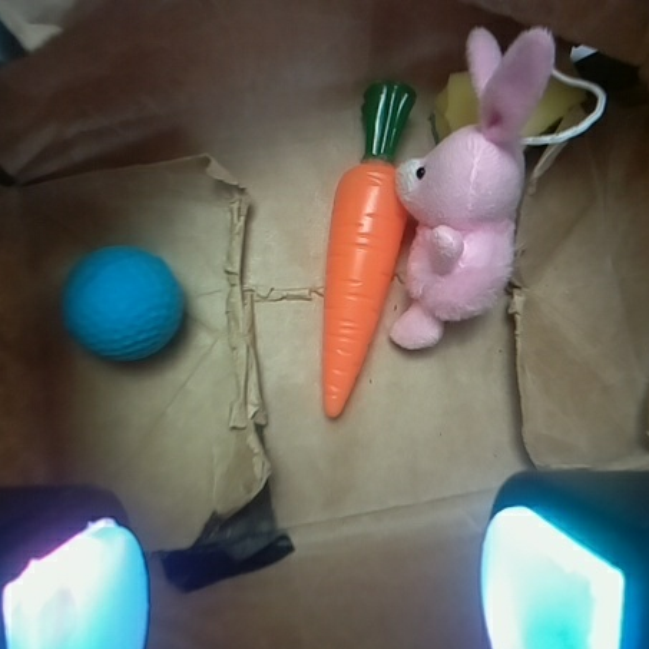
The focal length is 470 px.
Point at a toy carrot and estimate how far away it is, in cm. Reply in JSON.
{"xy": [357, 274], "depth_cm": 17.4}
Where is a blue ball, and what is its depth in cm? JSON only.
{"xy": [122, 301], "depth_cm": 15.6}
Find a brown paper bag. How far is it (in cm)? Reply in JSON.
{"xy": [436, 431], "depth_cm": 19.0}
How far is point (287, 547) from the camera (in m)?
0.183
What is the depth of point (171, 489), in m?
0.183
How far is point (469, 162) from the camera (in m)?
0.138
